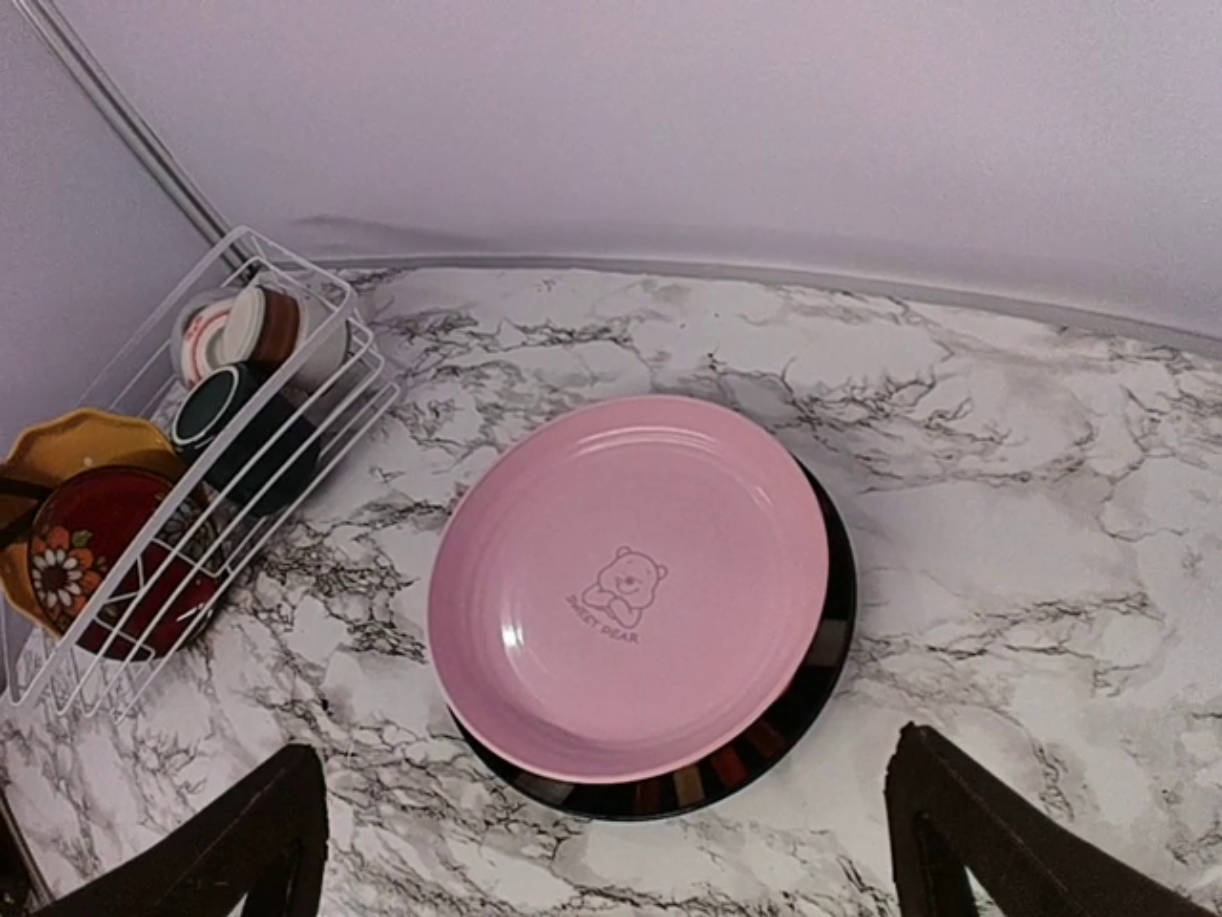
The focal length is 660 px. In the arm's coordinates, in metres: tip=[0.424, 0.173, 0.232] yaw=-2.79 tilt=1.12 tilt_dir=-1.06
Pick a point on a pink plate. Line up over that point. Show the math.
Pink plate: pixel (631, 574)
Going straight down, the gripper lands at: (753, 834)
Gap right in the picture ≈ -0.045 m
Gap up in the picture ≈ 0.128 m
Picture right, in the arm's axes = (cos(yaw), sin(yaw)) = (cos(-2.79), sin(-2.79)) = (-0.939, -0.344)
Picture up, in the arm's axes = (-sin(yaw), cos(yaw)) = (0.344, -0.939)
Move = gap right · picture right + gap up · picture up = -0.045 · (-0.939, -0.344) + 0.128 · (0.344, -0.939) = (0.086, -0.105) m
Target = tip + move = (0.424, 0.173) + (0.086, -0.105) = (0.510, 0.068) m
Distance to move = √(0.086² + (-0.105)²) = 0.136 m
Lined up to begin with (within 0.02 m)? 0.136 ≥ 0.02, so no
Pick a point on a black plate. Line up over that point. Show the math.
Black plate: pixel (764, 736)
Going straight down, the gripper lands at: (753, 834)
Gap right in the picture ≈ 0.010 m
Gap up in the picture ≈ 0.043 m
Picture right, in the arm's axes = (cos(yaw), sin(yaw)) = (cos(-2.79), sin(-2.79)) = (-0.939, -0.344)
Picture up, in the arm's axes = (-sin(yaw), cos(yaw)) = (0.344, -0.939)
Move = gap right · picture right + gap up · picture up = 0.010 · (-0.939, -0.344) + 0.043 · (0.344, -0.939) = (0.005, -0.044) m
Target = tip + move = (0.424, 0.173) + (0.005, -0.044) = (0.429, 0.129) m
Distance to move = √(0.005² + (-0.044)²) = 0.044 m
Lined up to begin with (within 0.02 m)? 0.044 ≥ 0.02, so no
